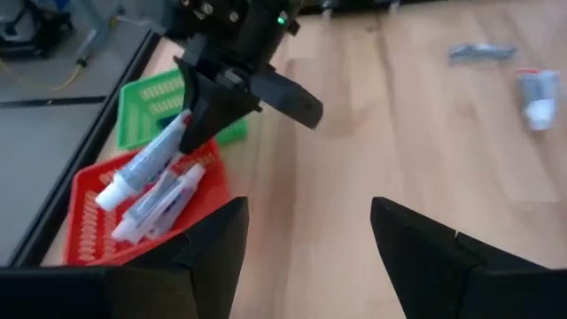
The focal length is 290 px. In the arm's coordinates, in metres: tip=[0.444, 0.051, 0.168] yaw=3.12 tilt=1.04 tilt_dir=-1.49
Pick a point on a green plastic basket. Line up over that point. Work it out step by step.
Green plastic basket: pixel (152, 96)
Where the gripper would land: (333, 310)
Offset right in the picture ≈ -0.214 m
Offset up in the picture ≈ 0.259 m
Picture right, in the arm's axes = (cos(yaw), sin(yaw)) = (cos(3.12), sin(3.12)) = (-1.000, 0.022)
Picture up, in the arm's axes = (-sin(yaw), cos(yaw)) = (-0.022, -1.000)
Move = offset right * picture right + offset up * picture up = -0.214 * (-1.000, 0.022) + 0.259 * (-0.022, -1.000) = (0.208, -0.264) m
Goal = tip + move = (0.444, 0.051) + (0.208, -0.264) = (0.652, -0.213) m
Distance to move = sqrt(0.208^2 + (-0.264)^2) = 0.336 m
Lined up before the move (within 0.02 m)? 0.336 >= 0.02, so no
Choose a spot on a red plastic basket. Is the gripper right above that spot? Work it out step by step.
Red plastic basket: pixel (91, 249)
Where the gripper would land: (333, 310)
Offset right in the picture ≈ -0.221 m
Offset up in the picture ≈ 0.052 m
Picture right, in the arm's axes = (cos(yaw), sin(yaw)) = (cos(3.12), sin(3.12)) = (-1.000, 0.022)
Picture up, in the arm's axes = (-sin(yaw), cos(yaw)) = (-0.022, -1.000)
Move = offset right * picture right + offset up * picture up = -0.221 * (-1.000, 0.022) + 0.052 * (-0.022, -1.000) = (0.220, -0.057) m
Goal = tip + move = (0.444, 0.051) + (0.220, -0.057) = (0.664, -0.006) m
Distance to move = sqrt(0.220^2 + (-0.057)^2) = 0.227 m
Lined up (within 0.02 m)? 0.227 >= 0.02, so no
